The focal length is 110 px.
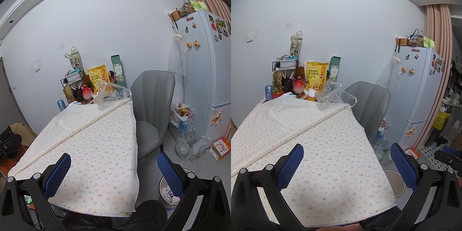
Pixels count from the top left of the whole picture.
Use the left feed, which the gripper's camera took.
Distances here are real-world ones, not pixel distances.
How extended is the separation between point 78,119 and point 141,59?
884 millimetres

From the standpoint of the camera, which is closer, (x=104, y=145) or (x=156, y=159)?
(x=104, y=145)

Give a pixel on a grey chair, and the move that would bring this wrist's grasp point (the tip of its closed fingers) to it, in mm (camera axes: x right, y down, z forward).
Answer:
[151,113], offset (314, -59, 801)

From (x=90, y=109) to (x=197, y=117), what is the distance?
1.096m

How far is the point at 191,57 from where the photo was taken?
2.466 ft

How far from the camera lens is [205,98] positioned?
0.760 metres

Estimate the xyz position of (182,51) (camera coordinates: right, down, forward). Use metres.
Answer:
(0.711, -0.697, 0.845)

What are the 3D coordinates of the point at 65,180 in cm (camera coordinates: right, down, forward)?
(-18.0, 22.9, 30.9)

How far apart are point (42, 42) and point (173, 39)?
1.583 meters

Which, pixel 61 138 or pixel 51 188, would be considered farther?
pixel 61 138

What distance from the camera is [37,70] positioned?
112.7 centimetres

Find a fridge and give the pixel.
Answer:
(208, 71)

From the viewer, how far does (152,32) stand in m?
0.874

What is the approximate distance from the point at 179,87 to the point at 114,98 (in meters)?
0.922

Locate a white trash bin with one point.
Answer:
(169, 193)

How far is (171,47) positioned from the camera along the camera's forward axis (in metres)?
0.916

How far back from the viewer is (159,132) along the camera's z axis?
30.44 inches

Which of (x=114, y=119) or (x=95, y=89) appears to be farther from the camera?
(x=95, y=89)

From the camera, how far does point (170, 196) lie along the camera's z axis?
1.772 ft

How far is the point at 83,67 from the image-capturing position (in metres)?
1.122
